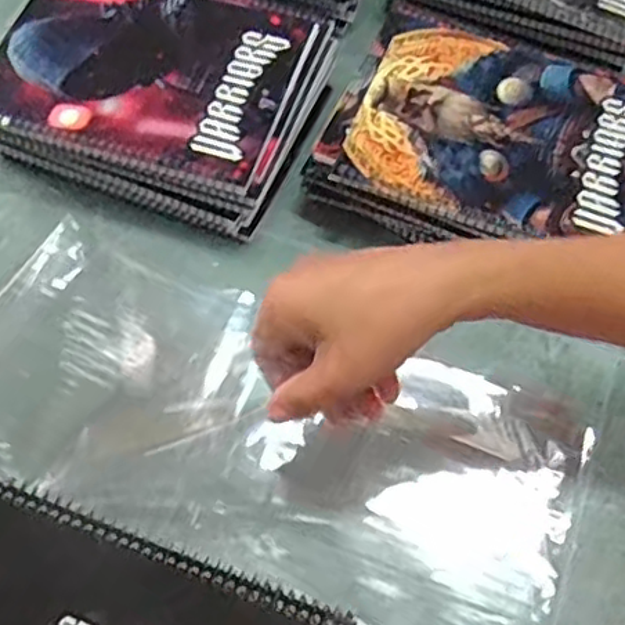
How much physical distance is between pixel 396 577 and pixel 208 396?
6.09 inches

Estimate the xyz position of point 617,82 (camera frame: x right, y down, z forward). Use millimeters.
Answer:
(207, -156, 521)

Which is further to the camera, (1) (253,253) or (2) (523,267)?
(1) (253,253)

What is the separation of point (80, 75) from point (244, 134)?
121 mm

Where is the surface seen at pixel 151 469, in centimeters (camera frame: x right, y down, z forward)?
(-9.2, 9.0, 48.8)

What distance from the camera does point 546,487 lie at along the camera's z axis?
0.49 metres

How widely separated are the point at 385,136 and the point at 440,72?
6.8cm

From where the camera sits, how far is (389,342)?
348 millimetres

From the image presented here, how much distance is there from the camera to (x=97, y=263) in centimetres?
54.4

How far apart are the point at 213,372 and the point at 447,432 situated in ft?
0.49

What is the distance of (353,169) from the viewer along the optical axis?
0.50 metres

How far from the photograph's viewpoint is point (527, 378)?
509 millimetres

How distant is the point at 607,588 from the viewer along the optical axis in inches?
18.02

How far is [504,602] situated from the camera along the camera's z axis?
45.7 centimetres

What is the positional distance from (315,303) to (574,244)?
0.382 ft

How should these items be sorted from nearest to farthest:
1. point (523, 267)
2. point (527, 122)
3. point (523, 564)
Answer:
point (523, 267), point (523, 564), point (527, 122)

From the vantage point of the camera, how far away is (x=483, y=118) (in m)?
0.52

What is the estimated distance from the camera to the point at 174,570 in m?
0.41

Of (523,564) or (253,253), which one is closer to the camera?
(523,564)

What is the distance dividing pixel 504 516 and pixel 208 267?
9.62 inches

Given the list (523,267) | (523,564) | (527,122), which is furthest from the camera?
(527,122)

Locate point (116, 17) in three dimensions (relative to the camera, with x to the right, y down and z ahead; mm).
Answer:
(-135, -207, 556)

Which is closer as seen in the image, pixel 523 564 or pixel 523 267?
pixel 523 267
